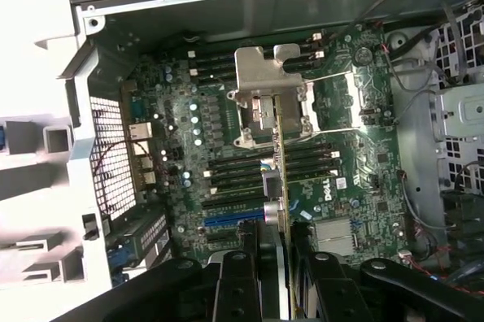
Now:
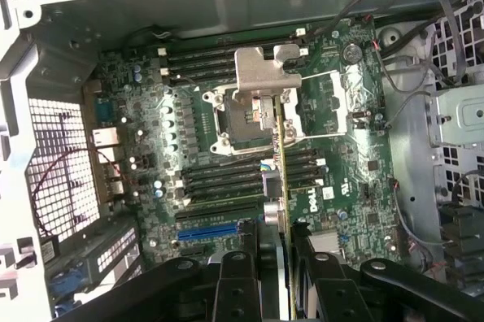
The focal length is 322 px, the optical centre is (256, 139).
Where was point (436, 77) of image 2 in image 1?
[439, 77]
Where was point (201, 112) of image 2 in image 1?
[226, 109]
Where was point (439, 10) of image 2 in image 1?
[443, 16]
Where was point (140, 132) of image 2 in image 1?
[171, 127]
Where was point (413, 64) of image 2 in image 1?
[419, 66]
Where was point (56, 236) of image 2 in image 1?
[109, 215]
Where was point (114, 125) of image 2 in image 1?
[147, 121]
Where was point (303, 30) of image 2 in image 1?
[319, 35]
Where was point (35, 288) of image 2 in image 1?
[97, 257]
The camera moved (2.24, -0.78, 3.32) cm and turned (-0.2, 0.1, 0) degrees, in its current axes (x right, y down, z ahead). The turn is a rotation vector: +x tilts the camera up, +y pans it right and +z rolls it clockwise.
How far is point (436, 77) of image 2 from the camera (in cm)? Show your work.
Match in image 1: (439, 77)
Lens distortion: small
Corrected for the turn = (439, 77) rotated by (0.2, -0.1, 0) degrees = (438, 76)
Disparity in x = 438 - 436 = 2 px, too small to triangulate
Depth by eye: about 35.1 cm
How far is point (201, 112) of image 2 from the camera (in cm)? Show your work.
Match in image 1: (226, 109)
Lens distortion: small
Corrected for the turn = (226, 109) rotated by (0.2, -0.1, 0) degrees = (225, 108)
Disparity in x = 225 - 201 = 24 px
Pixels from centre = 225 - 256 = -31 px
Depth = (focal length * move right - pixels from centre * move ahead) / disparity = (322 * 2.24 - (-31) * 3.32) / 24 = (721.28 - (-102.92)) / 24 = 824.2 / 24 = 34.3 cm
